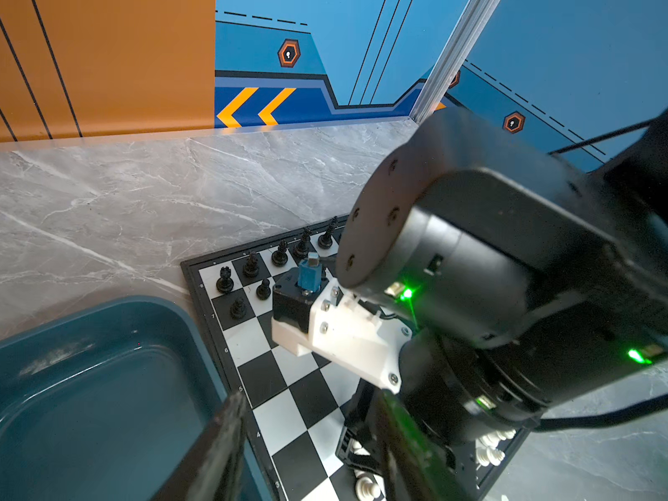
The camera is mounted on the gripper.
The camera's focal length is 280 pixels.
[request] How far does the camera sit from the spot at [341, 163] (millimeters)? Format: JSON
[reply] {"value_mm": 541}
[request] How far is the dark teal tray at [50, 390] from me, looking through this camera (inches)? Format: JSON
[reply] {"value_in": 8.2}
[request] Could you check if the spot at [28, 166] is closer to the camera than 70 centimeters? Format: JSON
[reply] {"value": true}
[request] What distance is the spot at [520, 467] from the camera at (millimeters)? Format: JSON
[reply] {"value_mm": 321}
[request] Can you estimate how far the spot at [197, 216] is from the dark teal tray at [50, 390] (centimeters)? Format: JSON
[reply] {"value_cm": 21.5}
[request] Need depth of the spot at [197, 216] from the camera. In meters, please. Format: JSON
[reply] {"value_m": 0.358}
